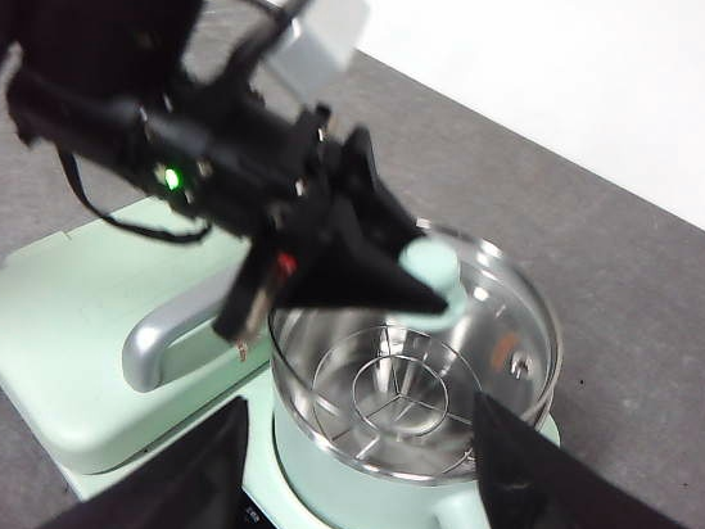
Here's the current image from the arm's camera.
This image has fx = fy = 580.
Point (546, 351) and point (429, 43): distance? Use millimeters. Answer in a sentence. The real-world distance between point (546, 351) and point (429, 43) is approximately 585 millimeters.
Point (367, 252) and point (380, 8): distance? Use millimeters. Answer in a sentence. The real-world distance between point (367, 252) and point (380, 8) is approximately 665 millimeters.
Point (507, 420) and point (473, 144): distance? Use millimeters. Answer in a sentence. The real-world distance between point (507, 420) and point (473, 144) is approximately 657 millimeters.
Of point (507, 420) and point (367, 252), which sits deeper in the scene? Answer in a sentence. Given point (507, 420) and point (367, 252), the farther one from the lens is point (367, 252).
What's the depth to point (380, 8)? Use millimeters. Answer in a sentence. The depth at point (380, 8) is 820 millimeters.
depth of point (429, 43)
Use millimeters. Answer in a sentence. The distance between the lens and point (429, 43) is 792 millimeters.
